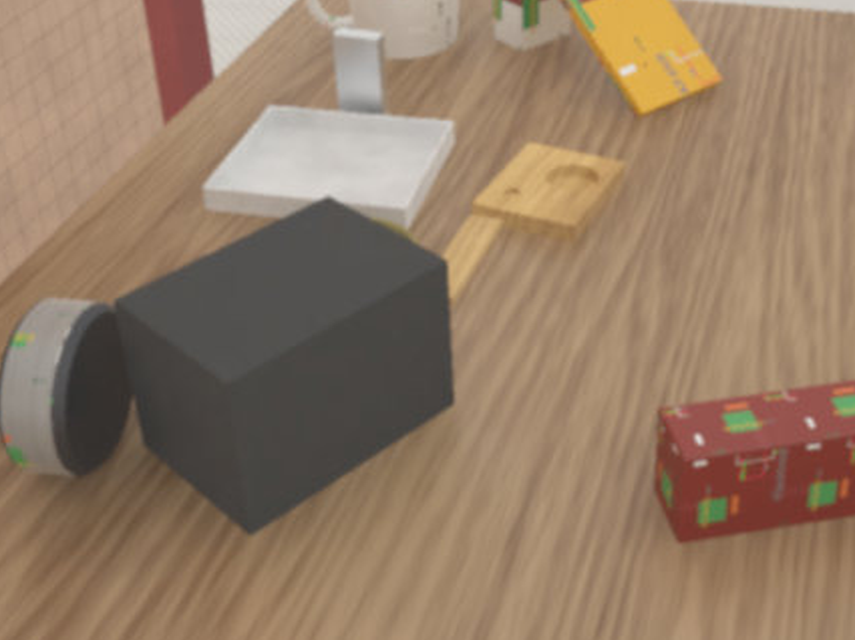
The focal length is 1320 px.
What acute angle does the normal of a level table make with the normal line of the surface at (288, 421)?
90 degrees
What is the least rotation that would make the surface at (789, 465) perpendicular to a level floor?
0 degrees
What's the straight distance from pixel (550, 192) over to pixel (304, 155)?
7 in
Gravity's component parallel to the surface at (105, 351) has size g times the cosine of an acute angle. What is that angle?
0 degrees
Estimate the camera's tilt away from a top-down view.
54 degrees
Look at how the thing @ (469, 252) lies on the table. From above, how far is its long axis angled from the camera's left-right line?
68 degrees
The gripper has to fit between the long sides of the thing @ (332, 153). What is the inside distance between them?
5 in
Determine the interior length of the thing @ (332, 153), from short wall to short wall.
5 in
